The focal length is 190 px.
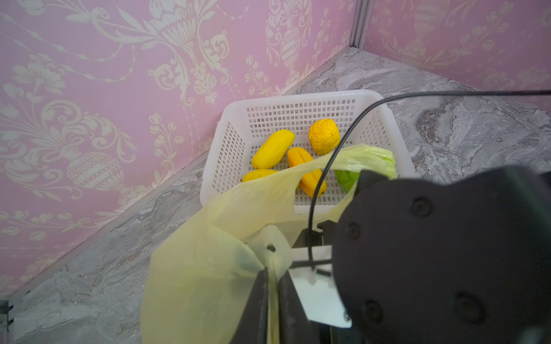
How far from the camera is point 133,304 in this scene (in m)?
0.35

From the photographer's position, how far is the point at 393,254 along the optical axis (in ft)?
0.23

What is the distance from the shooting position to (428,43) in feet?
1.95

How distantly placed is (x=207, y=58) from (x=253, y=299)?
0.46 meters

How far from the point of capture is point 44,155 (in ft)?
1.08

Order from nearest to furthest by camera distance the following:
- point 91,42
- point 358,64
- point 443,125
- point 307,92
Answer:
point 91,42
point 443,125
point 307,92
point 358,64

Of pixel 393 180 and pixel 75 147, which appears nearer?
pixel 393 180

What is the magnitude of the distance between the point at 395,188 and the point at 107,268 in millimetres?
540

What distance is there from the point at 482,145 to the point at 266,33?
55.2 cm

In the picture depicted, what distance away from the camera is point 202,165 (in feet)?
1.67

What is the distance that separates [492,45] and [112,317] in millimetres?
1032

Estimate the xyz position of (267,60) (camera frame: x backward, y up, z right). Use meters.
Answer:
(-0.532, 0.277, -0.015)

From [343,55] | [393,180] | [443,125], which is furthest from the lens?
[343,55]

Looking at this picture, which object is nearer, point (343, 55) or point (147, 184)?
point (147, 184)

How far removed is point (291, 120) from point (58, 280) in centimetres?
58.7

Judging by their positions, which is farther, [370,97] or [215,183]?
[370,97]

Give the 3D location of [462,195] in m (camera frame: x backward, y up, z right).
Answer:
(-0.061, -0.008, 0.059)

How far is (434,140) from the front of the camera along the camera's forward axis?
450 millimetres

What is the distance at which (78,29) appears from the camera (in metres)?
0.28

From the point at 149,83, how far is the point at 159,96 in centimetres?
2.8

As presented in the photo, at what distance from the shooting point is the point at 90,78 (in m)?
0.32

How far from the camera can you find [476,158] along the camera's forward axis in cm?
41.1

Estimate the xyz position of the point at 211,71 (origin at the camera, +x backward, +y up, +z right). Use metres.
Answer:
(-0.444, 0.208, -0.141)
